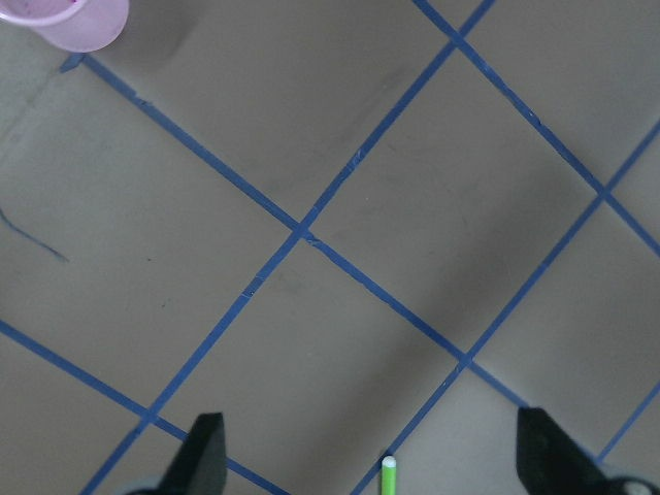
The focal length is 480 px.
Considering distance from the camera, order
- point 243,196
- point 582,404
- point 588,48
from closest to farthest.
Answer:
point 243,196 < point 588,48 < point 582,404

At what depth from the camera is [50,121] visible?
41.4cm

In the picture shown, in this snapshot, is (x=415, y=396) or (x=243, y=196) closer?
(x=243, y=196)

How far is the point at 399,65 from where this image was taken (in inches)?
18.00

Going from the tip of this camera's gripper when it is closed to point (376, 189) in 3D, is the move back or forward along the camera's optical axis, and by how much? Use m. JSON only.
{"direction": "forward", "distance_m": 0.316}

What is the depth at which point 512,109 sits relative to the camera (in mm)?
486

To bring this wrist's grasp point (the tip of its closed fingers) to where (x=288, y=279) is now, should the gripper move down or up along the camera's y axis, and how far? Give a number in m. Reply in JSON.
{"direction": "up", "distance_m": 0.025}

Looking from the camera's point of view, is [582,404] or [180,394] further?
[582,404]

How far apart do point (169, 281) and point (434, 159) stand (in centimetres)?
28.5

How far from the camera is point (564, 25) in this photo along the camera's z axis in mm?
479

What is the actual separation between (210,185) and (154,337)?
158mm

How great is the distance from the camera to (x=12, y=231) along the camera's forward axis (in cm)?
42.5

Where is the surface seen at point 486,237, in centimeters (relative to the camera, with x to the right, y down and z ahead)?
(16.3, -1.0, 50.8)

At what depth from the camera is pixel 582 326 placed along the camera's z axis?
1.807 feet

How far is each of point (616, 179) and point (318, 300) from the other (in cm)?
35.1

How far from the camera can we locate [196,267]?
0.460 m

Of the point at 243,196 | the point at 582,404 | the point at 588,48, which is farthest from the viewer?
the point at 582,404

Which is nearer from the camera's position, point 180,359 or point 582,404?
point 180,359

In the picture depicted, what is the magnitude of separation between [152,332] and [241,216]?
0.468 feet

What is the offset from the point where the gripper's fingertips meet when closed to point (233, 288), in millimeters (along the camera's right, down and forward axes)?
(-108, -18, 310)

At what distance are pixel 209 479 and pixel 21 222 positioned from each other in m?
0.393

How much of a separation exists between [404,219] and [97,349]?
1.065ft

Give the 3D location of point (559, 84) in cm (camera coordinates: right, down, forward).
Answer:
(23.2, -16.7, 49.0)

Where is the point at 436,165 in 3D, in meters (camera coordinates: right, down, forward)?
(0.105, -0.083, 0.483)

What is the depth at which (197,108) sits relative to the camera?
433 mm

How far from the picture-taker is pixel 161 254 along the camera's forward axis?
451mm

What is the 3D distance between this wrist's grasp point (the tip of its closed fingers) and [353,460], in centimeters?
41.1
